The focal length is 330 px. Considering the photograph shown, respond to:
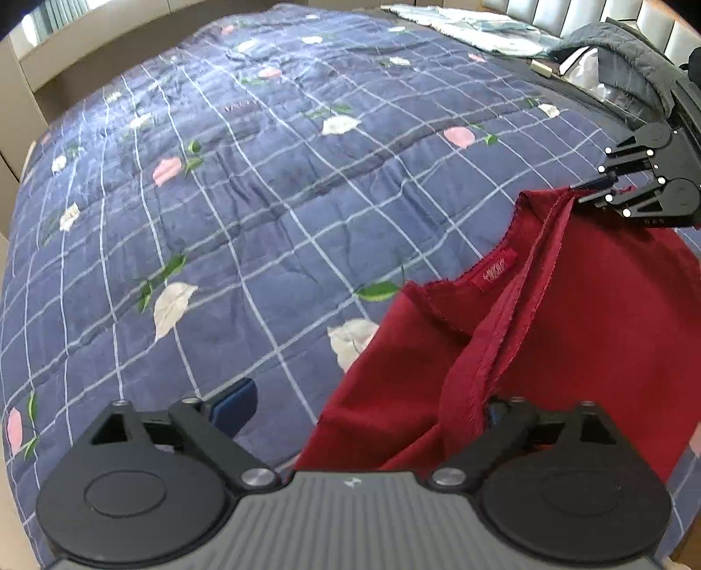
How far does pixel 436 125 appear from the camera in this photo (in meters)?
0.35

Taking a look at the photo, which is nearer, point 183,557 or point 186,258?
point 183,557

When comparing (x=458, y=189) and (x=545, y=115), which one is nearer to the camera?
(x=458, y=189)

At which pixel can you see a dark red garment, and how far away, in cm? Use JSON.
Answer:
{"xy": [591, 333], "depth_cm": 21.0}

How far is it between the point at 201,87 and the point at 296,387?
594 millimetres

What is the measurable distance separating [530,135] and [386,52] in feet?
1.12

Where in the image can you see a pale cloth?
[473,31]

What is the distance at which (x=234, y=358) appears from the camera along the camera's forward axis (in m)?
0.22

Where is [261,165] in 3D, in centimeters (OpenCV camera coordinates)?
(-10.4, -15.4, 32.9)

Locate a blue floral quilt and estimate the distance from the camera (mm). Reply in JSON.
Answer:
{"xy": [246, 210], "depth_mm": 292}

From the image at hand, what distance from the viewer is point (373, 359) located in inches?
7.95

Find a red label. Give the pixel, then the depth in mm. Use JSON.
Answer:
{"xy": [495, 267], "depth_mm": 246}

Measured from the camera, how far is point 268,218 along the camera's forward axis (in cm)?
28.8

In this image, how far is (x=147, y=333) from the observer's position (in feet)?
0.75

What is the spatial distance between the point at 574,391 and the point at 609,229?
188 mm

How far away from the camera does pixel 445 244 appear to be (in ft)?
0.89

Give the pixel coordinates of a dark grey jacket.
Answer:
(631, 57)

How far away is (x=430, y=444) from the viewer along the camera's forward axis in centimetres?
17.5

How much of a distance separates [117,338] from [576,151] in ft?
1.95

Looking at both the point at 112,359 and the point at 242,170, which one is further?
the point at 242,170

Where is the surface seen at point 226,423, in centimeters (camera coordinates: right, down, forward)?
(-4.8, 4.5, 11.0)

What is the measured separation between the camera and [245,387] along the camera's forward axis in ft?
0.42
